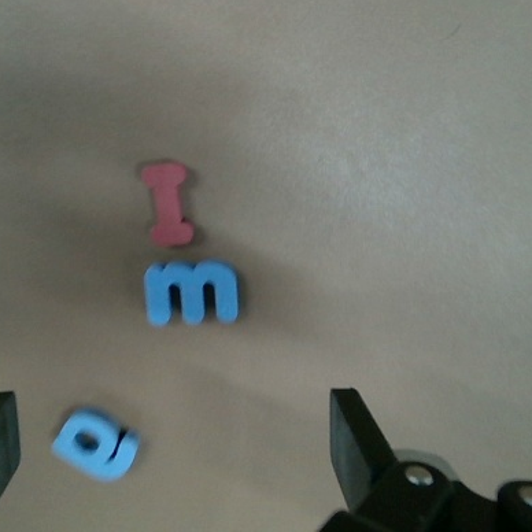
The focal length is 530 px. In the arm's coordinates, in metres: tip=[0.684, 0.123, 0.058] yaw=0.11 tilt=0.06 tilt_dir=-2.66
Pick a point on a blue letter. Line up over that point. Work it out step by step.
Blue letter: at (211, 272)
Going straight down, the gripper lands at: (191, 328)
Offset right in the picture ≈ 0.009 m
Offset up in the picture ≈ 0.027 m
Picture right, in the arm's axes = (cos(yaw), sin(yaw)) = (cos(0.11), sin(0.11)) = (0.994, 0.110)
Picture up, in the arm's axes = (-sin(yaw), cos(yaw)) = (-0.110, 0.994)
Move = offset right × picture right + offset up × picture up = 0.009 × (0.994, 0.110) + 0.027 × (-0.110, 0.994) = (0.006, 0.028) m
New position = tip + move = (0.684, 0.123) + (0.006, 0.028) = (0.690, 0.151) m
Length of the move = √(0.006² + 0.028²) = 0.029 m
Lined up to begin with (within 0.02 m)? 0.029 ≥ 0.02, so no
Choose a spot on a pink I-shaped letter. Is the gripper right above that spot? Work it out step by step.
Pink I-shaped letter: at (172, 231)
Going straight down, the gripper lands at: (191, 328)
Offset right in the picture ≈ -0.006 m
Offset up in the picture ≈ 0.043 m
Picture right, in the arm's axes = (cos(yaw), sin(yaw)) = (cos(0.11), sin(0.11)) = (0.994, 0.110)
Picture up, in the arm's axes = (-sin(yaw), cos(yaw)) = (-0.110, 0.994)
Move = offset right × picture right + offset up × picture up = -0.006 × (0.994, 0.110) + 0.043 × (-0.110, 0.994) = (-0.011, 0.042) m
New position = tip + move = (0.684, 0.123) + (-0.011, 0.042) = (0.673, 0.165) m
Length of the move = √((-0.011)² + 0.042²) = 0.043 m
Lined up (within 0.02 m)? 0.043 ≥ 0.02, so no
